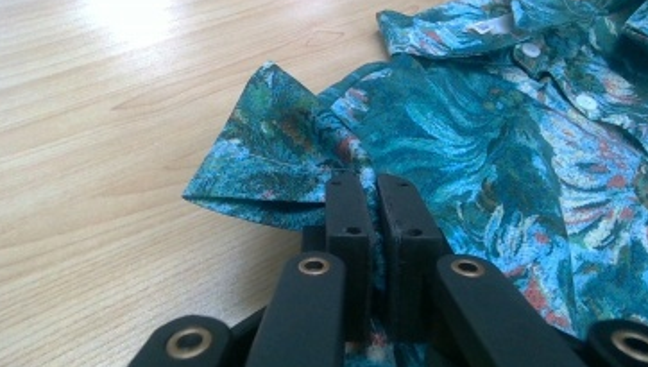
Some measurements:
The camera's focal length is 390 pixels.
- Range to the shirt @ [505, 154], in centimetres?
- Approximately 18.6 cm.
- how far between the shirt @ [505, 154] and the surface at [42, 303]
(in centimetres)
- That's roughly 21.0 cm.
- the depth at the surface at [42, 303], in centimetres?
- Looks like 15.1 cm.
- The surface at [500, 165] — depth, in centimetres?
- I'd say 18.2 cm.
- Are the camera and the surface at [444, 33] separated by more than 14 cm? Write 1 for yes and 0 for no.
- 1
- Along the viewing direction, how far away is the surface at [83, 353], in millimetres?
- Its depth is about 141 mm.
